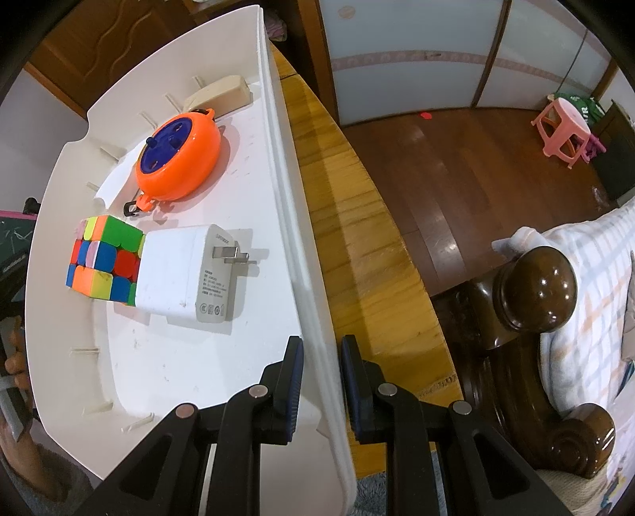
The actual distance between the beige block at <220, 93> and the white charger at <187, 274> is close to 6.3 in.
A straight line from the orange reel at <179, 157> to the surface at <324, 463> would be 8.3 in long.
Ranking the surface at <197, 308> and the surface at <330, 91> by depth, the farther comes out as the surface at <330, 91>.
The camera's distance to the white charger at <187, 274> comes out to 4.5 in.
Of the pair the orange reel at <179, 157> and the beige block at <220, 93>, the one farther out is the beige block.
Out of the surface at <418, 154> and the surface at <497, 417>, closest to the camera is the surface at <497, 417>.
